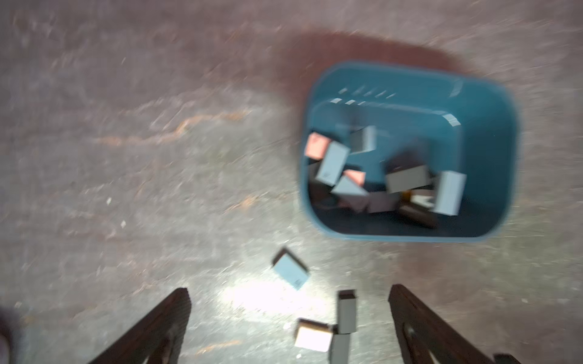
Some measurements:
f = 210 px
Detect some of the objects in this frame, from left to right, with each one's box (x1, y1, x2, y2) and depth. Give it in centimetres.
- light blue block: [274, 253, 309, 290], 25.6 cm
- beige block: [295, 322, 332, 352], 26.5 cm
- blue plastic bin: [300, 62, 519, 242], 26.8 cm
- pink block: [305, 132, 331, 160], 24.9 cm
- dark gray block: [308, 162, 321, 183], 24.9 cm
- dark gray block: [315, 141, 350, 186], 24.4 cm
- light blue block: [331, 175, 369, 196], 24.8 cm
- dark gray block: [337, 291, 357, 334], 27.0 cm
- pink block: [343, 170, 366, 187], 25.9 cm
- light blue block: [350, 125, 377, 154], 22.7 cm
- dark gray block: [368, 191, 401, 213], 26.5 cm
- dark gray block: [386, 165, 431, 193], 24.7 cm
- beige block: [411, 194, 434, 209], 24.7 cm
- light blue block: [432, 171, 466, 216], 22.9 cm

